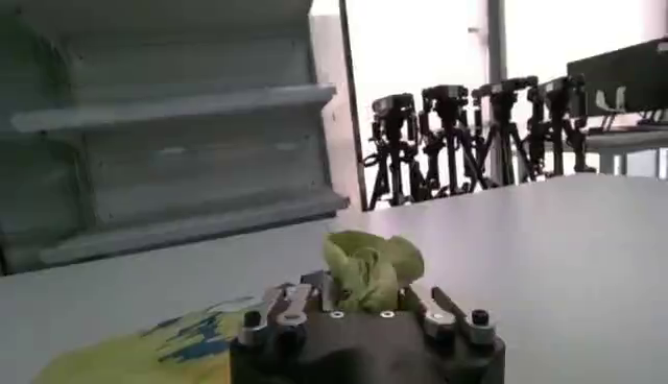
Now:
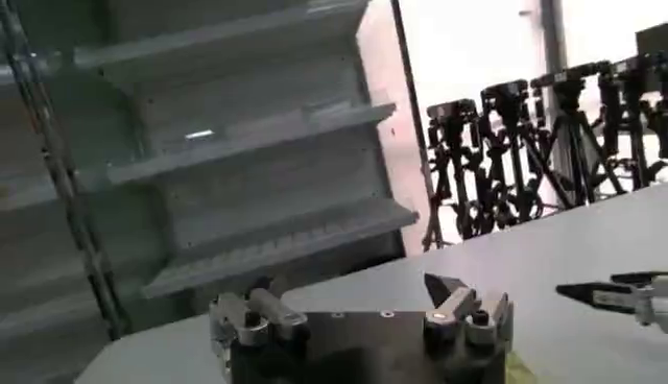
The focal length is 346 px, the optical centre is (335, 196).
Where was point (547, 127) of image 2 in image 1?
[483, 135]
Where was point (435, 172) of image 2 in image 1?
[374, 166]
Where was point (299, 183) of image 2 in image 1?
[237, 163]
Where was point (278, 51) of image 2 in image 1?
[226, 25]
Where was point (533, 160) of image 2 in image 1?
[469, 166]
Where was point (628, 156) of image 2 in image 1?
[551, 169]
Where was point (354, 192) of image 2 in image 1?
[294, 178]
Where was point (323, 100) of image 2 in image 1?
[270, 83]
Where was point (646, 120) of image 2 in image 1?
[566, 136]
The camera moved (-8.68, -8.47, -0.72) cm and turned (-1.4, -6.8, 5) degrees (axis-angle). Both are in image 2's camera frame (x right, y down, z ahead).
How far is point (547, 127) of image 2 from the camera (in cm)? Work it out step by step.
In image 1: (483, 135)
Lens distortion: small
Without the rotation = (483, 135) rotated by (1.4, 6.8, -5) degrees = (528, 107)
Disparity in y = 107 - 127 = -20 px
Pixels from centre = 107 - 196 = -89 px
Depth = (focal length · move down - pixels from centre · move ahead) / disparity = (346 · (-8.47) - (-89) · (-0.72)) / (-20) = (-2930.62 - 64.08) / (-20) = -2994.7 / (-20) = 149.7 cm
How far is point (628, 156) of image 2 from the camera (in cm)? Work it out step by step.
In image 1: (551, 169)
Lens distortion: small
Without the rotation = (551, 169) rotated by (1.4, 6.8, -5) degrees = (610, 135)
Disparity in y = 135 - 156 = -21 px
Pixels from centre = 135 - 196 = -61 px
Depth = (focal length · move down - pixels from centre · move ahead) / disparity = (346 · (-8.47) - (-61) · (-0.72)) / (-21) = (-2930.62 - 43.92) / (-21) = -2974.54 / (-21) = 141.6 cm
